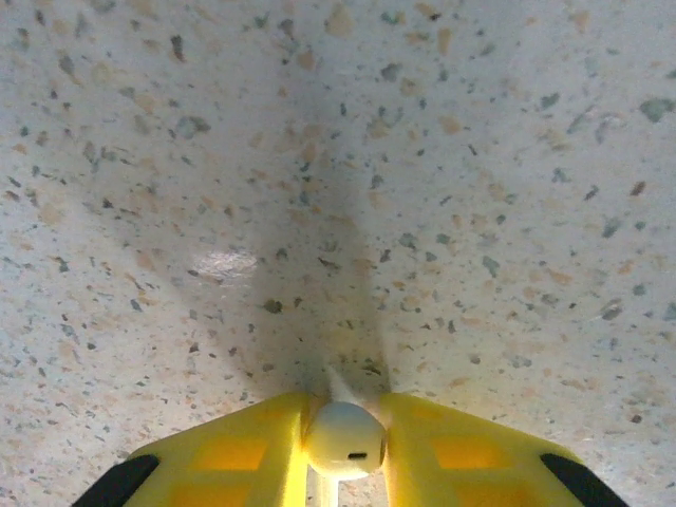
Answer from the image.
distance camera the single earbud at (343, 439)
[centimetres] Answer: ~8.2 cm
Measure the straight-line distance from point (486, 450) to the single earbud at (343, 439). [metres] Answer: ~0.027 m
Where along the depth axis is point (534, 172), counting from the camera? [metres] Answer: ~0.065 m
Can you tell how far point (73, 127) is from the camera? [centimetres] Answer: ~7.3 cm
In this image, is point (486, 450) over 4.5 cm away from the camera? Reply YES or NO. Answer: YES
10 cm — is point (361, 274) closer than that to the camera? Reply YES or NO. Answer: YES
